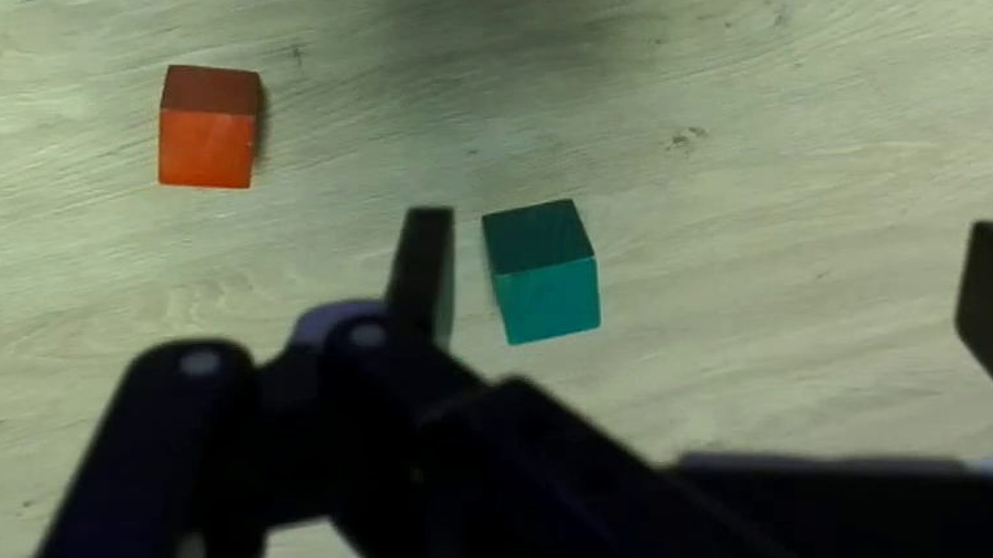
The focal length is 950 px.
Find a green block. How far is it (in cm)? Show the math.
Location: (540, 257)
Opposite edges: (530, 207), (556, 335)
Size in the image = √((556 − 530)² + (335 − 207)²) = 131 px
Real size ≈ 6.7 cm
Distance = focal length × real size ÷ size in the image = 950 × 6.7 ÷ 131 = 48.6 cm
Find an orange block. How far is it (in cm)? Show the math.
Location: (212, 95)
Opposite edges: (206, 185), (213, 67)
Size in the image = √((213 − 206)² + (185 − 67)²) = 118 px
Real size ≈ 5.3 cm
Distance = focal length × real size ÷ size in the image = 950 × 5.3 ÷ 118 = 42.7 cm
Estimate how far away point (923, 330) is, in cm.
62.5
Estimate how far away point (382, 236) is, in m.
0.488
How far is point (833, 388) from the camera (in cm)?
63.7
